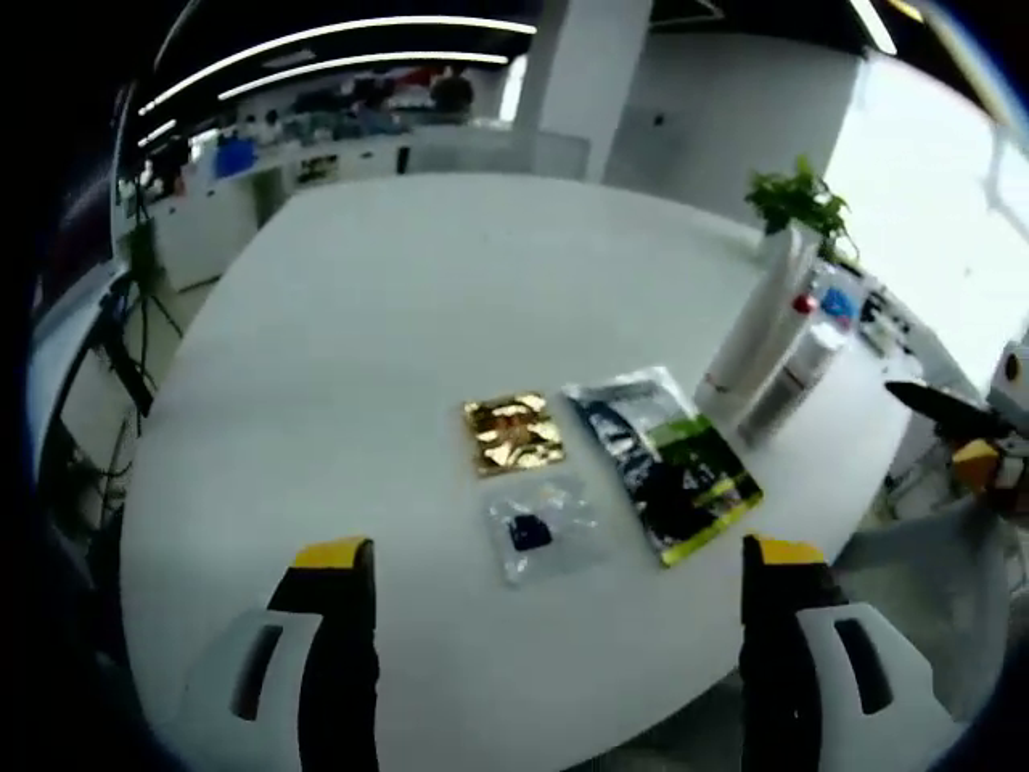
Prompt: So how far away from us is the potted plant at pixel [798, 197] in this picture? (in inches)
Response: 25.2 in

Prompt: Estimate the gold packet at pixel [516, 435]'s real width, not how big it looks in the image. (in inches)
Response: 2.3 in

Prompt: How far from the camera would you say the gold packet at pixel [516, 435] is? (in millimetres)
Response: 236 mm

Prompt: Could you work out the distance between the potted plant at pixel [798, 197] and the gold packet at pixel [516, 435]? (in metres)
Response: 1.024 m

